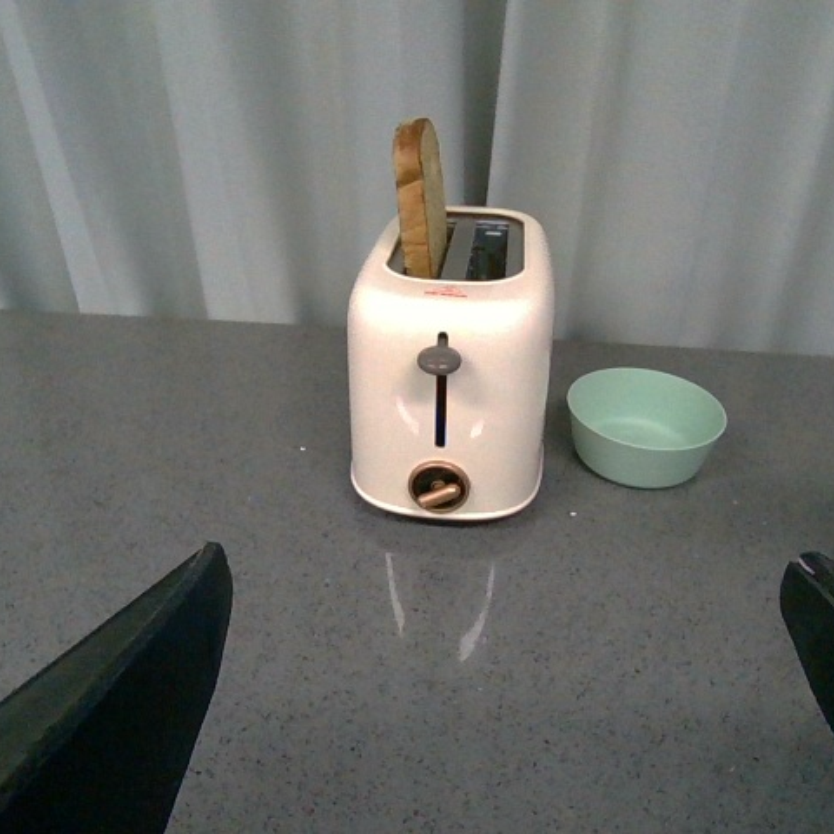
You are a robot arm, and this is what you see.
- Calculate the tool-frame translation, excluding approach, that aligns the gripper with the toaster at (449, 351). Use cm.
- Move 0.3 cm left and 8.7 cm down.
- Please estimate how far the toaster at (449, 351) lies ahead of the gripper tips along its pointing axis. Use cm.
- 27.6 cm along the approach axis.
